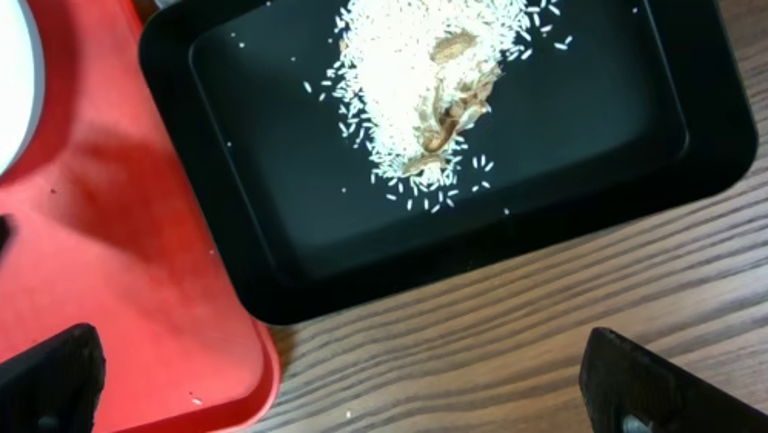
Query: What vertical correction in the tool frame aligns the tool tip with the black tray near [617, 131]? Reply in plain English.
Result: Move 2.3 cm down.
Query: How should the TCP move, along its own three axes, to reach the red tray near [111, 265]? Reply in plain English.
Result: It's 15.7 cm to the left, 13.0 cm down and 20.6 cm forward.
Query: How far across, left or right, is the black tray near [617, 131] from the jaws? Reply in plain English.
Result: Something like 14.8 cm to the right.
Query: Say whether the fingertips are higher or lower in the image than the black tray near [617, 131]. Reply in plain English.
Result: The fingertips are lower in the image.
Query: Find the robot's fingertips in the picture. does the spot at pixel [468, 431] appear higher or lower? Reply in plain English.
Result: In the picture, the spot at pixel [468, 431] appears lower than the robot's fingertips.
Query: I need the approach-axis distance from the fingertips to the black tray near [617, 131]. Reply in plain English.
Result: The black tray near [617, 131] is 18.1 cm ahead.
